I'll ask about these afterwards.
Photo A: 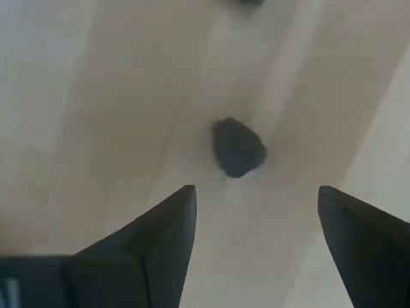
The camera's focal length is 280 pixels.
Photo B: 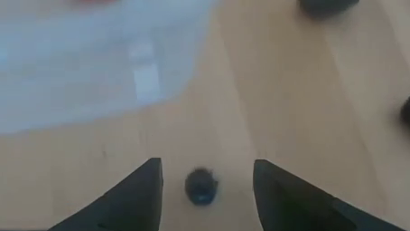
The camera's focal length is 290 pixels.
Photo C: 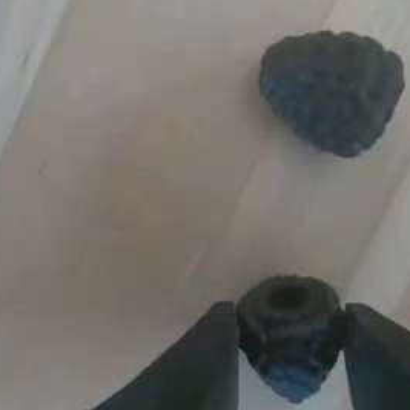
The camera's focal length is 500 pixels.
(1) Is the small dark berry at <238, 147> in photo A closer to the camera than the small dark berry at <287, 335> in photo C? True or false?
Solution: false
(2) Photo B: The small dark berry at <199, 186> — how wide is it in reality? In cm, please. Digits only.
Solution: 1.4
